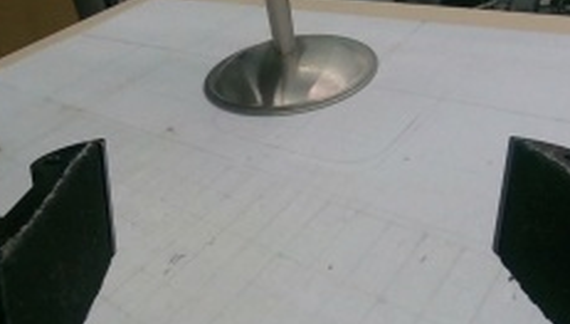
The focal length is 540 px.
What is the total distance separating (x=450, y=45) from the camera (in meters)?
0.45

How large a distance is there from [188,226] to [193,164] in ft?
0.21

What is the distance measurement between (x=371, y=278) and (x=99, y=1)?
7.535ft

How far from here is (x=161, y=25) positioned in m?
0.62

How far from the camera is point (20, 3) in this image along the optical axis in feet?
6.08

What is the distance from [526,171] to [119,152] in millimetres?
338

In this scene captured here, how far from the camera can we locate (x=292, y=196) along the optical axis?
0.32 meters

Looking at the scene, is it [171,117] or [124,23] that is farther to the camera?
[124,23]

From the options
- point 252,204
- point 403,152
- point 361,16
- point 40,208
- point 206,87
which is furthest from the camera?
point 361,16

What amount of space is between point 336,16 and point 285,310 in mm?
379

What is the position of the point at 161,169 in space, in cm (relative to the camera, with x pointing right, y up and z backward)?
(-8.5, -0.5, -36.4)

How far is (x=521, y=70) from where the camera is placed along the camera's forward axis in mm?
398

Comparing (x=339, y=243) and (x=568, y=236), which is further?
(x=339, y=243)

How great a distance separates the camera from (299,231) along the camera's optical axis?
29.2cm

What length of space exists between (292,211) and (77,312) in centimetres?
22.7

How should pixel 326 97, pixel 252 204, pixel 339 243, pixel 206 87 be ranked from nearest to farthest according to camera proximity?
pixel 339 243 < pixel 252 204 < pixel 326 97 < pixel 206 87

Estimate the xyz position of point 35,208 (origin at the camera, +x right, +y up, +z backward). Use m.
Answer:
(-0.035, -0.007, -0.073)

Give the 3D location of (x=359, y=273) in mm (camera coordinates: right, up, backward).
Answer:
(35, -53, -260)

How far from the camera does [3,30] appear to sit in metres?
1.85

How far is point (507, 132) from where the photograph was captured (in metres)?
0.34

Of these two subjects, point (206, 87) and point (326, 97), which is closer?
point (326, 97)

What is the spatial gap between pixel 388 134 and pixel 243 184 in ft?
0.33

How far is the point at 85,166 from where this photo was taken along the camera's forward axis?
8.9 cm
